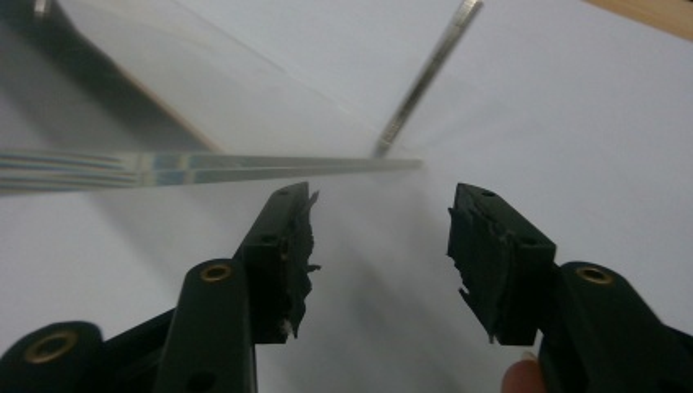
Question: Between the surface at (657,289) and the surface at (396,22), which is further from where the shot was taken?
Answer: Between the surface at (396,22) and the surface at (657,289), the one lying at greater depth is the surface at (396,22).

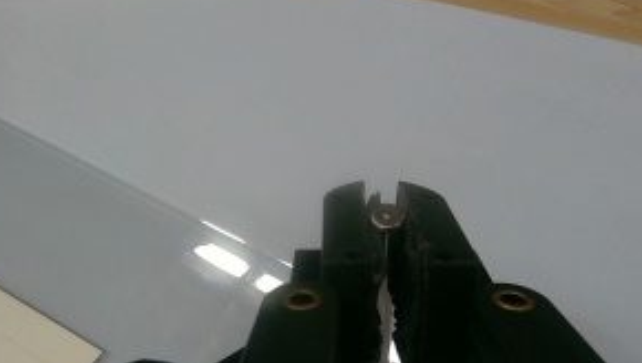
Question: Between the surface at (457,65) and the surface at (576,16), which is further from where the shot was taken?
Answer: Between the surface at (576,16) and the surface at (457,65), the one lying at greater depth is the surface at (576,16).

